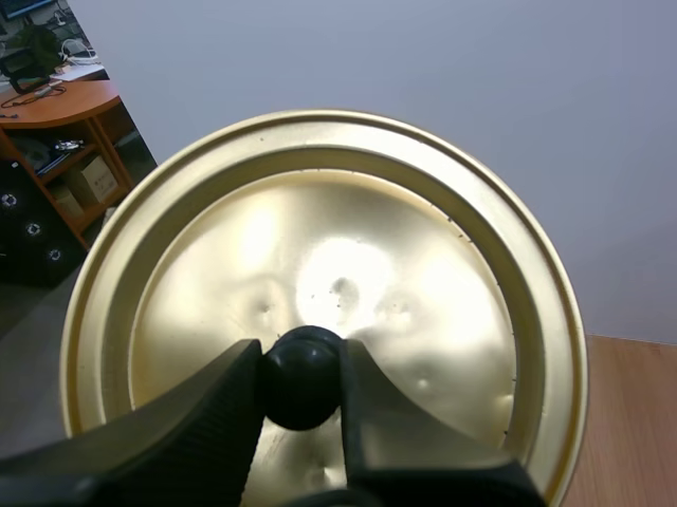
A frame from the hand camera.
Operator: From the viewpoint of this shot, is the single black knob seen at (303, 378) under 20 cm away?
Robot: Yes.
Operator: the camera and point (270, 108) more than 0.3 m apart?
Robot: Yes.
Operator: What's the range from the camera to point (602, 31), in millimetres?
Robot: Around 333 mm.
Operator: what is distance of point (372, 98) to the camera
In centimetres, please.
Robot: Around 41.7 cm.
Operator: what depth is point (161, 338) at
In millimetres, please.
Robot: Around 155 mm.
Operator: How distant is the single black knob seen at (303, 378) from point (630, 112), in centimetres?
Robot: Around 40.2 cm.
